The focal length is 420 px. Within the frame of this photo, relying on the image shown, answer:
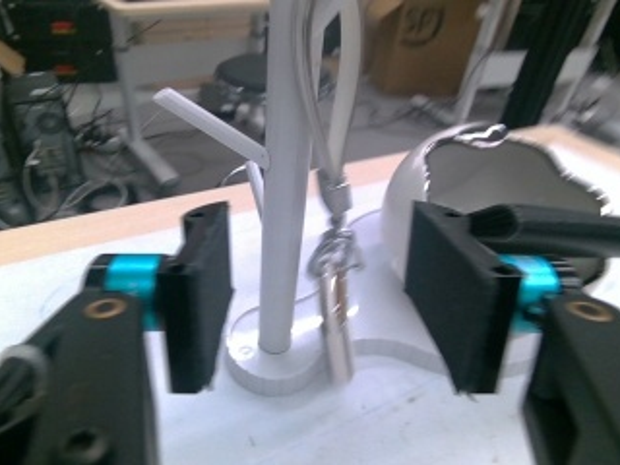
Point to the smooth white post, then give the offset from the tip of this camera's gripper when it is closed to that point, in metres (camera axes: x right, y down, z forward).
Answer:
(283,194), offset (-0.014, -0.024, 0.072)

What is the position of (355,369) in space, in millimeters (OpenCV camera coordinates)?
(27, 84, 260)

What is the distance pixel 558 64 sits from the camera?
1282 mm

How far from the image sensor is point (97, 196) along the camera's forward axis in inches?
57.02

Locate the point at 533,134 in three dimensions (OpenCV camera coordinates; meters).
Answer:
(0.318, -0.140, 0.618)

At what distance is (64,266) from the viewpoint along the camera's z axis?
0.30m

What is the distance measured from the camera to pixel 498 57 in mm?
2030

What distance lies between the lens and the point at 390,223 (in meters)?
0.27

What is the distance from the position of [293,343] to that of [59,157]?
1479 millimetres

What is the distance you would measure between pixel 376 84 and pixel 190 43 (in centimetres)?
132.8

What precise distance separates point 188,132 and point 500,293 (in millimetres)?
2039

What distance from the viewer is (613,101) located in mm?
2659

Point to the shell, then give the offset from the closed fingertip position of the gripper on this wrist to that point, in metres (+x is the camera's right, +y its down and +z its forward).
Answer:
(425, 183), offset (0.062, -0.035, 0.128)

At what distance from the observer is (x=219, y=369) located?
0.25 m

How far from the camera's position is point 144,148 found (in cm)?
163.4

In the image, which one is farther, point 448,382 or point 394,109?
point 394,109

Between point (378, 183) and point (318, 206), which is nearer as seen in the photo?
point (318, 206)

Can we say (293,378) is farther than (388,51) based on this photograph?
No

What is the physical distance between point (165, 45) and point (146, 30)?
0.09 m
